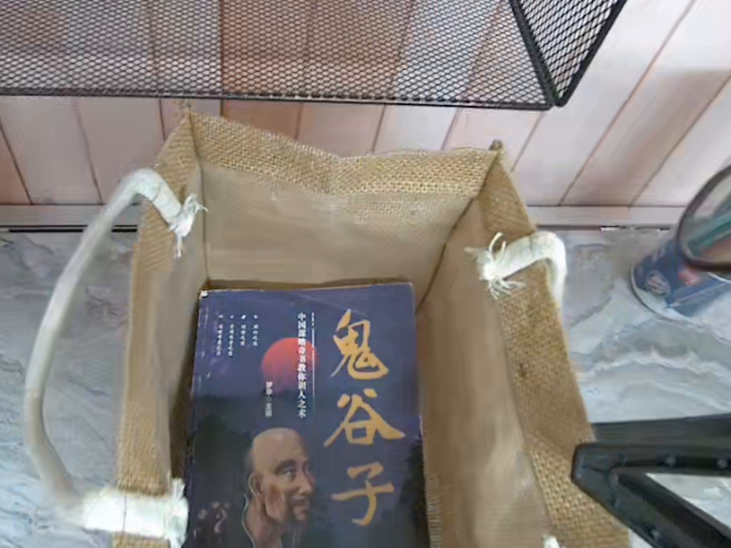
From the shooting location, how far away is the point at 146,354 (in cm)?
25.9

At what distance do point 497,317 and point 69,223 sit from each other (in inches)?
15.88

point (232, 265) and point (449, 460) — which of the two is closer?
point (449, 460)

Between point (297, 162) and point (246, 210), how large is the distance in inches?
2.08

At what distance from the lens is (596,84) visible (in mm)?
538

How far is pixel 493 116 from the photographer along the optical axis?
0.547 m

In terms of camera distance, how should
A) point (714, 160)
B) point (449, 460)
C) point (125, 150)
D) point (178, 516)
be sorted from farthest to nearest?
point (714, 160) > point (125, 150) > point (449, 460) > point (178, 516)

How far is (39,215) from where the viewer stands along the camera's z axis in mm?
520

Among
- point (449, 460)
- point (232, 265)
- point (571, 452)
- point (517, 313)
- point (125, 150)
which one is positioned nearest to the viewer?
point (571, 452)

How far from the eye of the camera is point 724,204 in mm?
504

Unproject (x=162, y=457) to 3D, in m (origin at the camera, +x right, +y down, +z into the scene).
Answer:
(-0.084, 0.070, 0.240)

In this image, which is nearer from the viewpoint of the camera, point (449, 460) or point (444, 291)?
point (449, 460)

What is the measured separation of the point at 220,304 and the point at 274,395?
71 mm

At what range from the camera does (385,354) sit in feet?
1.298

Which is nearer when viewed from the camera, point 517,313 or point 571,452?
point 571,452

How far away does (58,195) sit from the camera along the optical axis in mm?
527

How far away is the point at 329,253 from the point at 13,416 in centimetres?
27.3

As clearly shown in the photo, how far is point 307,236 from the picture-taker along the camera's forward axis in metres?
0.370

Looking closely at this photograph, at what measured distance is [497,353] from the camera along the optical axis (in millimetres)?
307

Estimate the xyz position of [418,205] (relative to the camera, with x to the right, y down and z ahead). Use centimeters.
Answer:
(2.7, -3.6, 34.4)

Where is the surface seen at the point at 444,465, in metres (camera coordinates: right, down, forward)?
(0.040, 0.098, 0.349)

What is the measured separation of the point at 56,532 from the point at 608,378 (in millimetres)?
448

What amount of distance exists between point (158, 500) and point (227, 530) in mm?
125
